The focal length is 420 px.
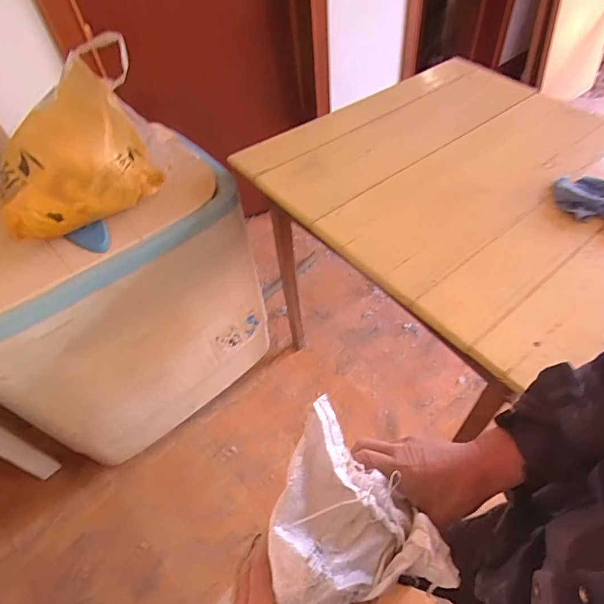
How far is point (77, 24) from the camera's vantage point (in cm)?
111.0

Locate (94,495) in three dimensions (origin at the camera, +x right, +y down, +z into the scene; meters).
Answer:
(-0.625, 0.596, 1.374)

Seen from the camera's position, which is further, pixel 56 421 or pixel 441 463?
pixel 56 421

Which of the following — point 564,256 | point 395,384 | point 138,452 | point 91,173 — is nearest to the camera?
point 564,256

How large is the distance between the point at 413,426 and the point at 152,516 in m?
0.861

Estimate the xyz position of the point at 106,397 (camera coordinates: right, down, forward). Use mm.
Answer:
(-495, 248, 1154)

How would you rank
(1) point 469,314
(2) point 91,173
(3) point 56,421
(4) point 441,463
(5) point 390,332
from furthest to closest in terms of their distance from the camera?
(5) point 390,332 > (3) point 56,421 > (2) point 91,173 > (1) point 469,314 > (4) point 441,463

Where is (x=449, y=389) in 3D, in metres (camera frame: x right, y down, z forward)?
(0.549, 0.323, 1.484)

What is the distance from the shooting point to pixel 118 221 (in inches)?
38.15

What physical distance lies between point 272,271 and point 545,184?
117.1cm

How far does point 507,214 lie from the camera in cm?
96.3

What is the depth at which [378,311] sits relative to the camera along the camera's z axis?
1.706 meters

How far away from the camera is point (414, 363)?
5.085 feet

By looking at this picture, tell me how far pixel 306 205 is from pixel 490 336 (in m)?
0.677

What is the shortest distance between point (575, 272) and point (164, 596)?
133.9 centimetres

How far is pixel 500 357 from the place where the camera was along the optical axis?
0.642 meters

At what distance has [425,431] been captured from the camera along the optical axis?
1382 mm

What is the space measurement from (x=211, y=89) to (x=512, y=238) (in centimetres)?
141.4

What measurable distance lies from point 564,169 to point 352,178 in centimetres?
53.9

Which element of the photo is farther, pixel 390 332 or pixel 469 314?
pixel 390 332

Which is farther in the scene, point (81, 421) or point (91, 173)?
point (81, 421)

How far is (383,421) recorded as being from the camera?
1420 mm

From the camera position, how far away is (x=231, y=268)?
1204 millimetres
